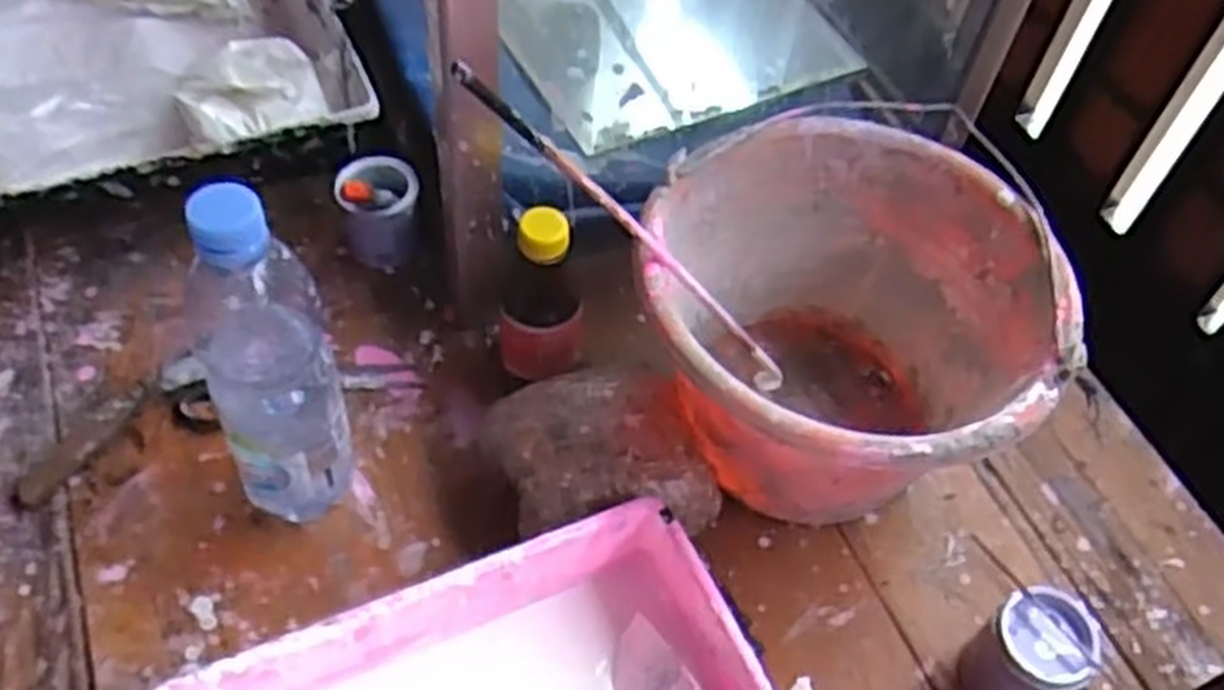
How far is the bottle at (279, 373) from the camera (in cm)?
55.3
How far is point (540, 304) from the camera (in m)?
0.643
